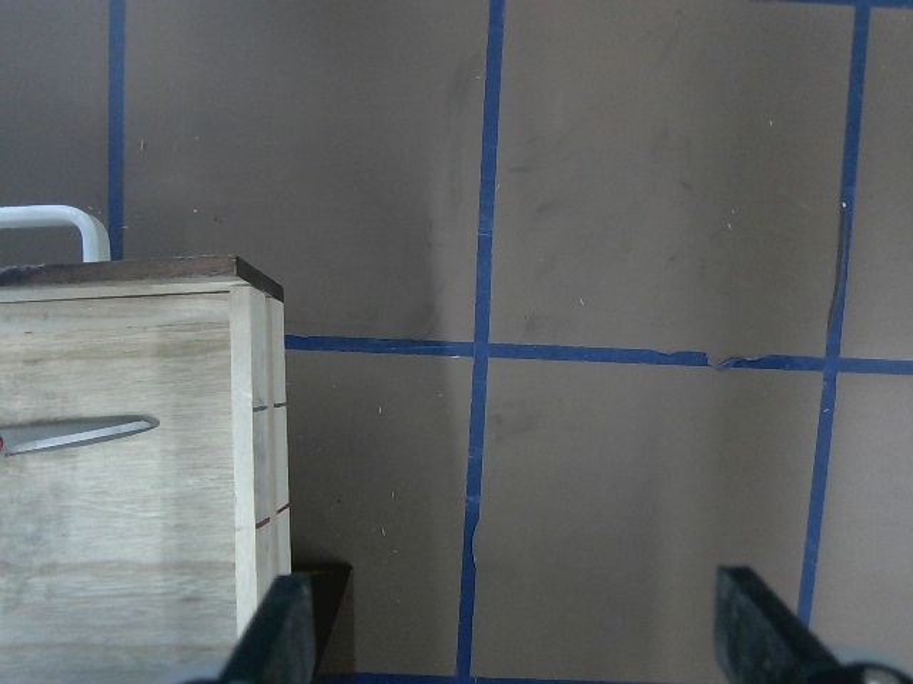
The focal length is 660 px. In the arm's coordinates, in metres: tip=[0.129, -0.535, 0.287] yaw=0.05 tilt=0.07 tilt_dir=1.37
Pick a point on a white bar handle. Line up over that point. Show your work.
White bar handle: at (43, 214)
Where the gripper would land: (474, 413)
Gap right in the picture ≈ -0.203 m
Gap up in the picture ≈ 0.116 m
Picture right, in the arm's axes = (cos(yaw), sin(yaw)) = (cos(0.05), sin(0.05)) = (0.999, 0.050)
Picture up, in the arm's axes = (-sin(yaw), cos(yaw)) = (-0.050, 0.999)
Move = gap right × picture right + gap up × picture up = -0.203 × (0.999, 0.050) + 0.116 × (-0.050, 0.999) = (-0.209, 0.106) m
Goal = tip + move = (0.129, -0.535) + (-0.209, 0.106) = (-0.080, -0.429) m
Length of the move = √((-0.209)² + 0.106²) = 0.234 m
Lined up before the move (within 0.02 m)? 0.234 ≥ 0.02, so no
